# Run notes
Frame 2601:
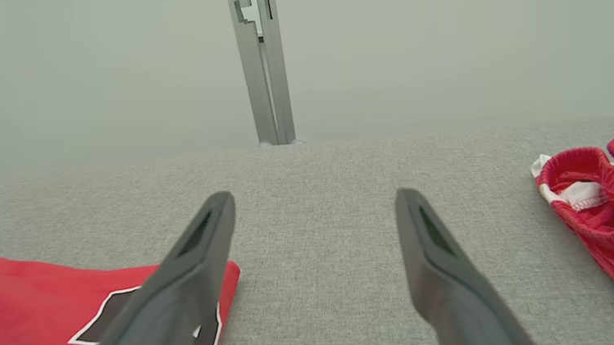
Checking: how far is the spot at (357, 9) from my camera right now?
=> About 66.7 centimetres
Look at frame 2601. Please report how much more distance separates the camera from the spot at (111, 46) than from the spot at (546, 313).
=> About 50.4 centimetres
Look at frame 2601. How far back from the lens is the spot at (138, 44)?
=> About 72.7 centimetres
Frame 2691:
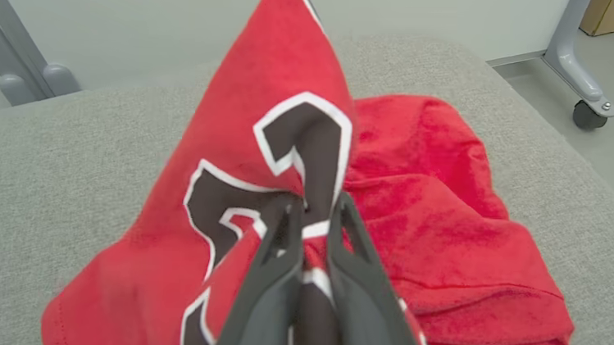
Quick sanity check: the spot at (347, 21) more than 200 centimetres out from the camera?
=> No
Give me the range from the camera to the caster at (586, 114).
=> About 82.2 centimetres
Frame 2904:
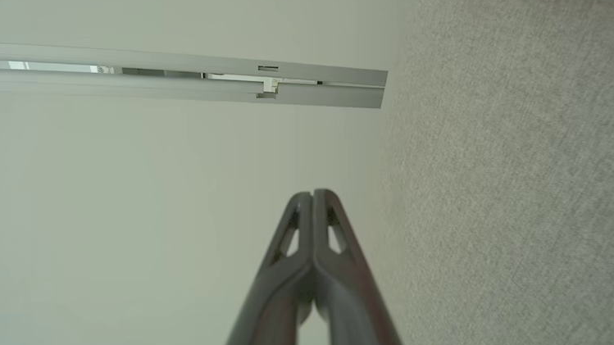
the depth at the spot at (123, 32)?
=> About 61.5 centimetres
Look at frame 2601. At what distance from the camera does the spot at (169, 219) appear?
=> About 35.1 centimetres
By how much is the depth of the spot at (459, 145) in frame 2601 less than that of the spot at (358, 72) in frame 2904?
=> 29.2 centimetres
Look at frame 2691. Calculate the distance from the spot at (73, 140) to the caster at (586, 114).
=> About 91.4 centimetres
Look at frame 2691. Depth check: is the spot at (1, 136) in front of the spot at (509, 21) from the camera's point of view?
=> Yes
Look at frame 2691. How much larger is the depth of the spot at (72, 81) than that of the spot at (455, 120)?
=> About 36.0 centimetres
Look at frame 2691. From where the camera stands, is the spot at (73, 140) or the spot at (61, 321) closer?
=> The spot at (61, 321)
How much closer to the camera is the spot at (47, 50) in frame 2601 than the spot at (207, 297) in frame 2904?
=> 22.7 centimetres
